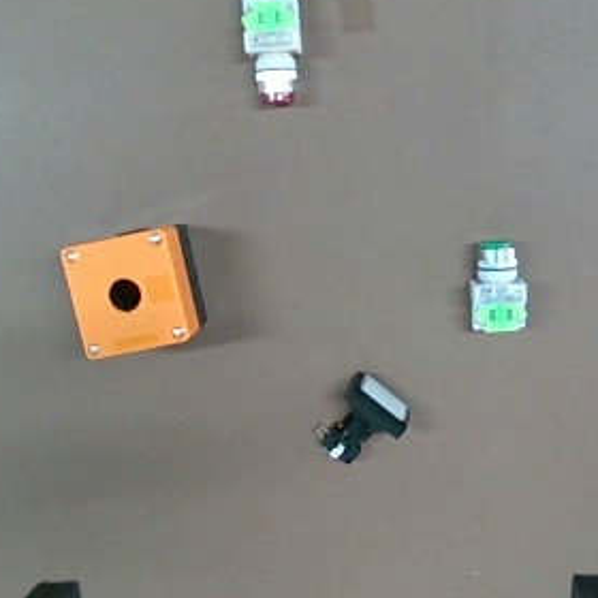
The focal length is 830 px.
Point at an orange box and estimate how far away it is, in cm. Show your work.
Position in the image: (133, 280)
Edge pixels: (73, 305), (194, 279)
Apparent size = sqrt((194 - 73)**2 + (305 - 279)**2) = 124 px
True size ~ 8.1 cm
Depth = focal length * true size / apparent size = 830 * 8.1 / 124 = 54.2 cm
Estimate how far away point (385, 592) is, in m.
0.64
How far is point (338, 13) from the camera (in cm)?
58.4
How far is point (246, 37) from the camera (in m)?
0.56
